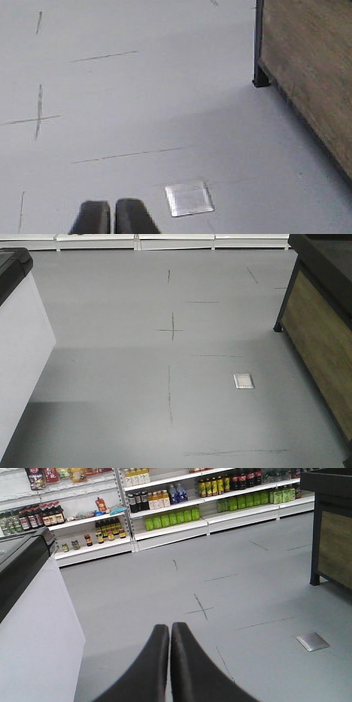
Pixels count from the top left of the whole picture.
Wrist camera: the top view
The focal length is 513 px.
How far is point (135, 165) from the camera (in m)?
1.58
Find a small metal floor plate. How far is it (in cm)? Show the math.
Position in the image: (189, 197)
Edge pixels: (167, 202), (210, 195)
Size in pixels = sqrt((210 - 167)^2 + (202 - 195)^2) = 44 px
Actual size ≈ 11.8 cm
Depth = focal length * actual size / size in pixels = 513 * 11.8 / 44 = 137.6 cm
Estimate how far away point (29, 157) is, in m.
1.69
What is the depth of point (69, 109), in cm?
189.8
